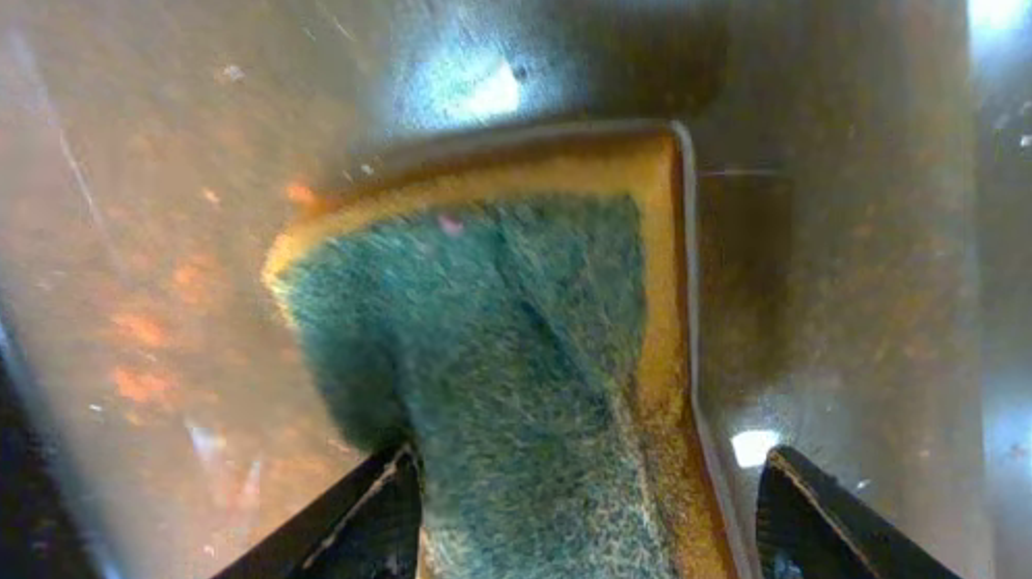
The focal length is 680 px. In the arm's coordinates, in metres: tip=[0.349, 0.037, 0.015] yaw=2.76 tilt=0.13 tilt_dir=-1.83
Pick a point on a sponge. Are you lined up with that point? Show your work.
Sponge: pixel (478, 287)
Spot straight below the gripper: (584, 472)
Gap right in the picture ~ -0.014 m
Gap up in the picture ~ 0.028 m
Picture right, in the arm's axes = (cos(yaw), sin(yaw)) = (cos(2.76), sin(2.76)) = (-0.928, 0.372)
Picture up, in the arm's axes = (-sin(yaw), cos(yaw)) = (-0.372, -0.928)
Move = gap right * picture right + gap up * picture up = -0.014 * (-0.928, 0.372) + 0.028 * (-0.372, -0.928) = (0.003, -0.031) m
Goal = tip + move = (0.349, 0.037) + (0.003, -0.031) = (0.352, 0.006) m
Distance to move = sqrt(0.003**2 + (-0.031)**2) = 0.031 m
Lined up (within 0.02 m)? 0.031 >= 0.02, so no
